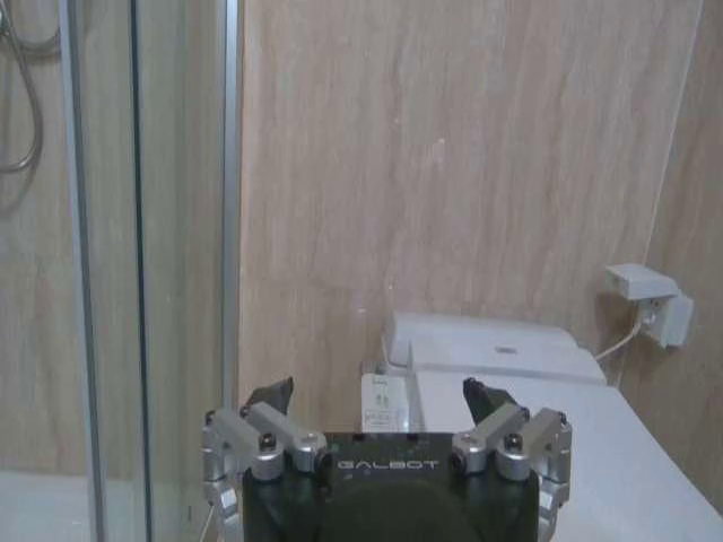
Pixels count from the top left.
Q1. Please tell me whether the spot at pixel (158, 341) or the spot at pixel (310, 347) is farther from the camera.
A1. The spot at pixel (310, 347).

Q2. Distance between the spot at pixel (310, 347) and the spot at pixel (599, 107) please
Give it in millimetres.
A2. About 849 millimeters, straight-line.

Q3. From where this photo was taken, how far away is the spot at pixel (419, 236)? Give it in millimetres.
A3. 923 millimeters, roughly.

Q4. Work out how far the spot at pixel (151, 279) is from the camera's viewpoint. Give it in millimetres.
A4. It's roughly 564 millimeters from the lens.

